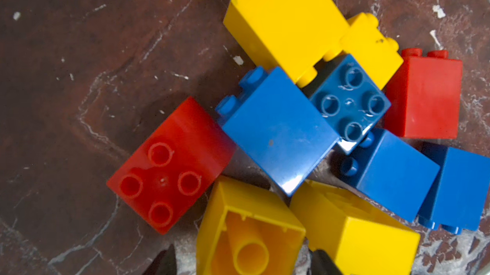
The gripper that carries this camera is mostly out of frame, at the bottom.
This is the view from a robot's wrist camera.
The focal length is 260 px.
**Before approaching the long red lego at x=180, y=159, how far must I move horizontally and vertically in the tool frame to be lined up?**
Left by 2.5 cm / up by 2.5 cm.

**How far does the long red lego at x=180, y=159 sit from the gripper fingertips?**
4.4 cm.

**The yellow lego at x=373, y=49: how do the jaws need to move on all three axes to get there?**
Right by 6.2 cm / up by 5.8 cm / forward by 6.3 cm.

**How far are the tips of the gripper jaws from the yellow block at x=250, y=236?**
1.0 cm.

